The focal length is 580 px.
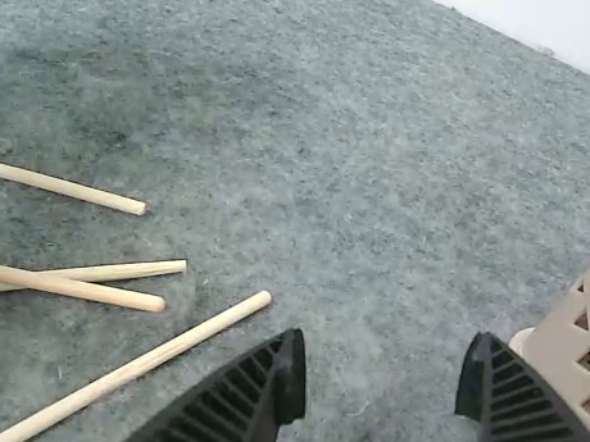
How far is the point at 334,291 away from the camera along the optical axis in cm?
21.0

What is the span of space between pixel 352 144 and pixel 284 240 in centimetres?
6.1

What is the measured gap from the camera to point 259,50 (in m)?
0.279

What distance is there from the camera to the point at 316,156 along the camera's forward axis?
0.805 feet

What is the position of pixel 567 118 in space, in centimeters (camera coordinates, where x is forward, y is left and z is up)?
(29.0, -13.9, 5.2)

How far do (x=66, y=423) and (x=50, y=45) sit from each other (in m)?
0.166

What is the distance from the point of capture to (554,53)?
1.071 ft

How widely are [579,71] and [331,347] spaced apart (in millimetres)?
227

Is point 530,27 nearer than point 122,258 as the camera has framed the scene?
No

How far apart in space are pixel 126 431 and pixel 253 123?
132 millimetres

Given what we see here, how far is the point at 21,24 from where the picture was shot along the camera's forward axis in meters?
0.266

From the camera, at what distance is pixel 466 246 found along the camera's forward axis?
0.759 ft

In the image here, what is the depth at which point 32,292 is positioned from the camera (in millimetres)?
198

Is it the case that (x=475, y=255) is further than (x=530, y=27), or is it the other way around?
(x=530, y=27)

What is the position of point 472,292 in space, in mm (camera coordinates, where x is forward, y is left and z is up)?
(219, -68, -28)

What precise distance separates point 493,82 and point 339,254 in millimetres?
143

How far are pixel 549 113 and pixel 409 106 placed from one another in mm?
76

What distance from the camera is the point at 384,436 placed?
0.598 feet

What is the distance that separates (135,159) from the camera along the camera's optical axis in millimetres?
231

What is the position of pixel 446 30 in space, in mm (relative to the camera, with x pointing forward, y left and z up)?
(316, -83, 105)
